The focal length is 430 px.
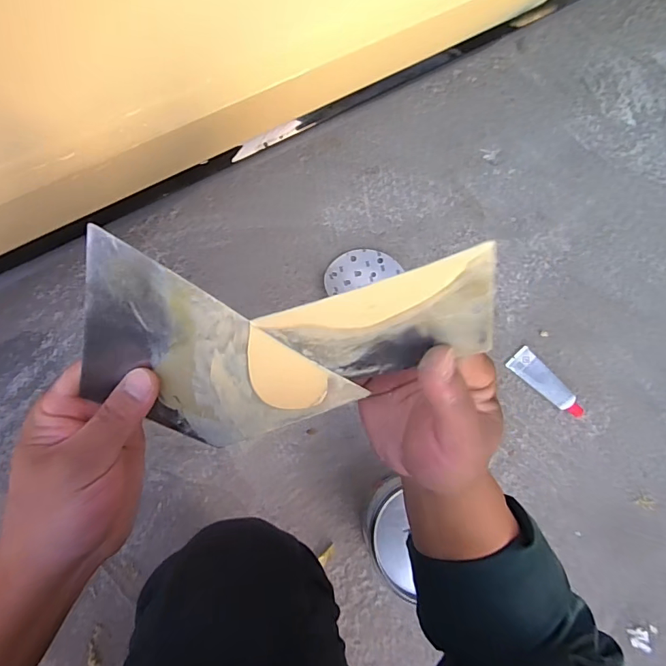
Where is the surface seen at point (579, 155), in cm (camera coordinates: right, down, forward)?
(44.7, -32.6, 80.8)

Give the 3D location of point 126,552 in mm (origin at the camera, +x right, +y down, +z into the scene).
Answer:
(-314, 329, 660)

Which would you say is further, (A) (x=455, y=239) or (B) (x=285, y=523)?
(A) (x=455, y=239)

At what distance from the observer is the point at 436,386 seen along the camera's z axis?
0.753 ft

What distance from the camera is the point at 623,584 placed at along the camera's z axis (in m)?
0.702

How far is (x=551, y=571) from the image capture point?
34.6 centimetres

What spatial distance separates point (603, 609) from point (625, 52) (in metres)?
0.971

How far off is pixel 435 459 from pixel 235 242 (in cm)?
58.4

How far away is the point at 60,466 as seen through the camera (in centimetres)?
22.6

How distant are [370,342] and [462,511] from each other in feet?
0.459

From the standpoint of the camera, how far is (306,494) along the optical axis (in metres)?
0.692

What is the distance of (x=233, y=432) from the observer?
0.296 m

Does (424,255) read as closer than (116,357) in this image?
No

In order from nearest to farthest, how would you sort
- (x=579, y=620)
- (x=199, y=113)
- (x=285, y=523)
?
1. (x=199, y=113)
2. (x=579, y=620)
3. (x=285, y=523)

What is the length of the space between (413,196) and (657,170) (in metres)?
0.437

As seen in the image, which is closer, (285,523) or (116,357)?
(116,357)

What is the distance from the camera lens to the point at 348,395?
28.1 centimetres

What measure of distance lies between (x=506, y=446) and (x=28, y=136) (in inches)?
28.48

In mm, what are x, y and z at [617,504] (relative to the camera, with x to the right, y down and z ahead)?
(428, 255, 723)

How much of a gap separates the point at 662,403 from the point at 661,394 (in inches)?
0.53

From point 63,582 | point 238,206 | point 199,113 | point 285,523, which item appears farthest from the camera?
point 238,206

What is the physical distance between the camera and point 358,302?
0.677 ft

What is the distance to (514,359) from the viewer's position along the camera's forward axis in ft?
2.415
